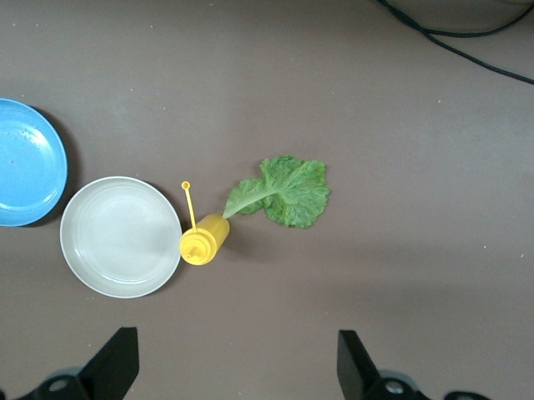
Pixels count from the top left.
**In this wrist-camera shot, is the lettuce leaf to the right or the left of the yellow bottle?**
right

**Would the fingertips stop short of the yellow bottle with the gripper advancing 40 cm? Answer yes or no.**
No.

